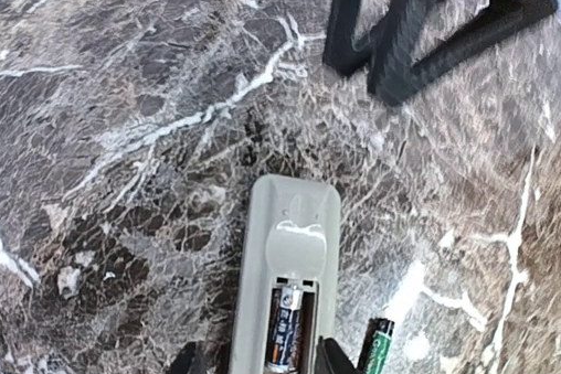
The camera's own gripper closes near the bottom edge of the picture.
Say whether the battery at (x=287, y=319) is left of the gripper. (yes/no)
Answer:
No
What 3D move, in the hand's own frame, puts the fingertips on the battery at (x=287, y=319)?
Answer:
1.3 centimeters right / 4.7 centimeters down / 5.5 centimeters forward
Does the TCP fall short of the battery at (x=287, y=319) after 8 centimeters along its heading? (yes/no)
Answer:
No
